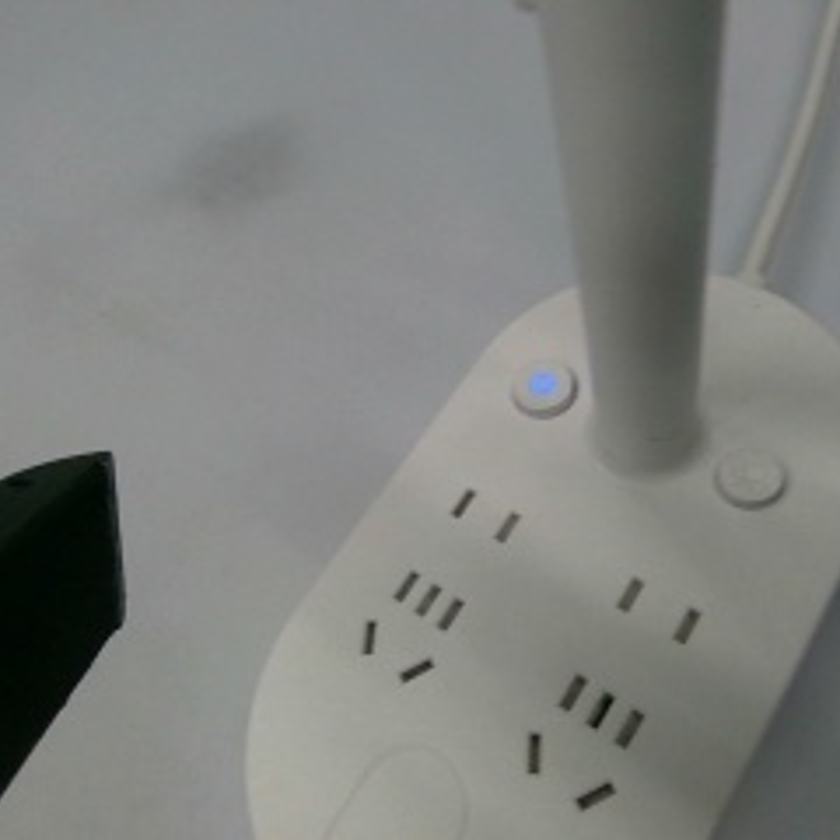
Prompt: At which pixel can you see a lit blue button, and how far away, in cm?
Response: [544, 390], 18.8 cm

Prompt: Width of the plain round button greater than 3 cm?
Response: no

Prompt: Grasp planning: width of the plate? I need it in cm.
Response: There isn't a plate in this view.

